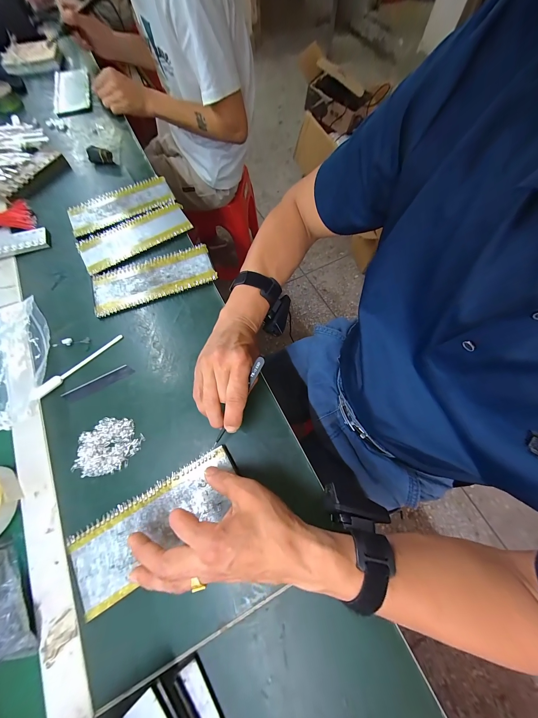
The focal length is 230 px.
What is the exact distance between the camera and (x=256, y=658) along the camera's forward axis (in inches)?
9.28

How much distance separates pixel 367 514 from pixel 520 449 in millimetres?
154

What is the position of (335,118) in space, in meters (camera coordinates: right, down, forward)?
(0.370, -1.337, 1.295)

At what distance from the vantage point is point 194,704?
220mm

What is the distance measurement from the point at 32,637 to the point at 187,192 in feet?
3.259

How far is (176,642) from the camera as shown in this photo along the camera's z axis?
24.4cm

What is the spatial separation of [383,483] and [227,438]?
29.2 centimetres

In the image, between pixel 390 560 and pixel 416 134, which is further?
pixel 390 560

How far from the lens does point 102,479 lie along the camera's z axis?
0.295 m

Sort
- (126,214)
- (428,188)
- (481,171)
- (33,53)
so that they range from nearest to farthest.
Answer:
(481,171) < (428,188) < (126,214) < (33,53)

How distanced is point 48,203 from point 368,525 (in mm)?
741

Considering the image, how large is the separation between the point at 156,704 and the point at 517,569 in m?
0.350

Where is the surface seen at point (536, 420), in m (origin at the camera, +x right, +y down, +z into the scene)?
(0.213, 0.049, 0.186)

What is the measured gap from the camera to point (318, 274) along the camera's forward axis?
1299 mm

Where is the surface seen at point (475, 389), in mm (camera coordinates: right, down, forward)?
(195, 29, 220)

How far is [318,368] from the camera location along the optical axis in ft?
1.593

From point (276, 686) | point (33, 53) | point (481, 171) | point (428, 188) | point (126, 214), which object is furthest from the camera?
point (33, 53)

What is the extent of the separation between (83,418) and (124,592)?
0.210 m

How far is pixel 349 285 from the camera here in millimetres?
1284

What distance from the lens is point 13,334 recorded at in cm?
35.6

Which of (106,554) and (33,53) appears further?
(33,53)

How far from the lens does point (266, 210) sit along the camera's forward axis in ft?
5.117

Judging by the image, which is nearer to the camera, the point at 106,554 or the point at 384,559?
the point at 384,559
